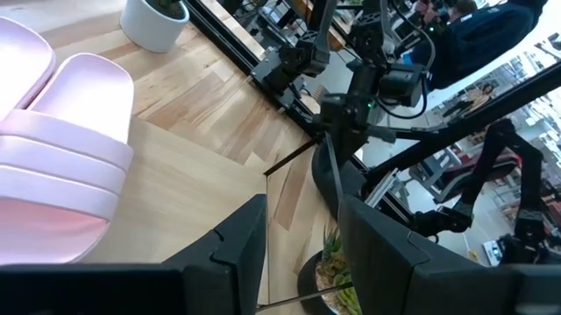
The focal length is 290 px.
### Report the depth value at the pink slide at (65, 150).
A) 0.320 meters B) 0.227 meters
B

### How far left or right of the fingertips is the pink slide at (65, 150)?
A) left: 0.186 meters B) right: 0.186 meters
A

